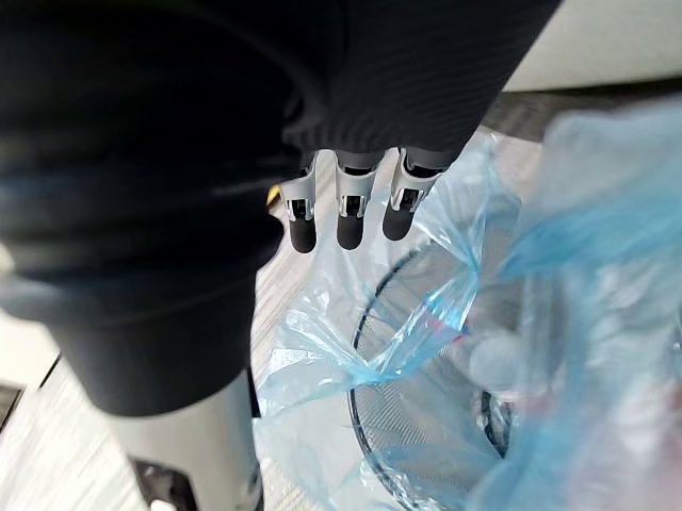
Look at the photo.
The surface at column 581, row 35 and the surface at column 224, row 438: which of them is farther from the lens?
The surface at column 581, row 35, I'd say.
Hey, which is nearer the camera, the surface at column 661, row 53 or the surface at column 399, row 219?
It's the surface at column 399, row 219.
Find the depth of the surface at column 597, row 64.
The surface at column 597, row 64 sits about 0.291 meters away.
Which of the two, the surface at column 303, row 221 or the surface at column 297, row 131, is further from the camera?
It would be the surface at column 303, row 221.
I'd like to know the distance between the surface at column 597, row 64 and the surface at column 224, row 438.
It's about 0.414 meters.
